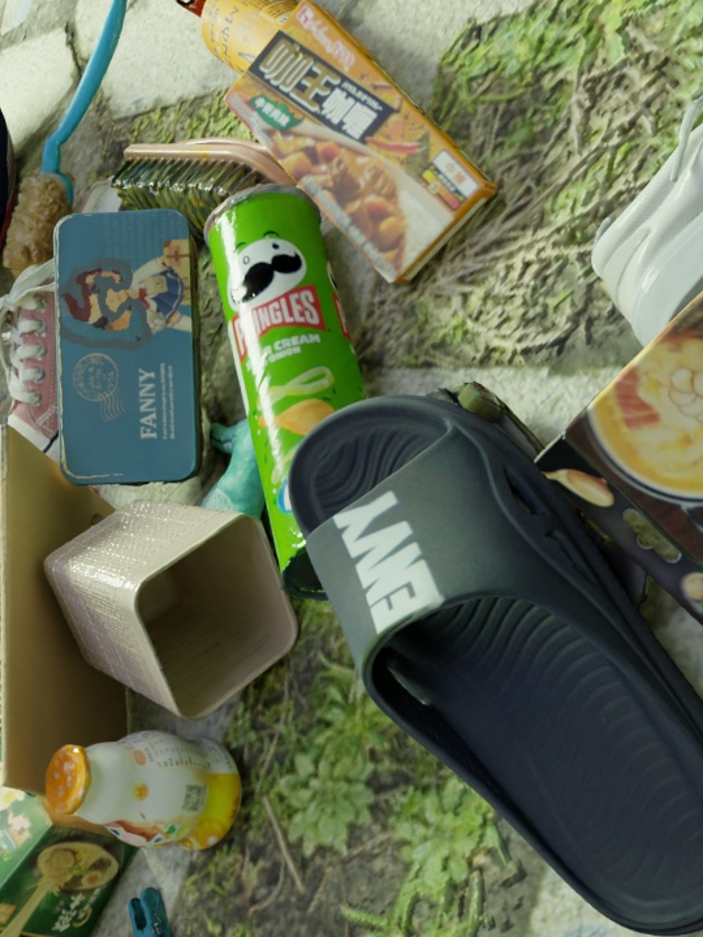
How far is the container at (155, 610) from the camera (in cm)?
67.4
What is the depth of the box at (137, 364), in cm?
74.5
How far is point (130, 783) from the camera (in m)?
0.62
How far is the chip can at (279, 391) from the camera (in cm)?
66.6
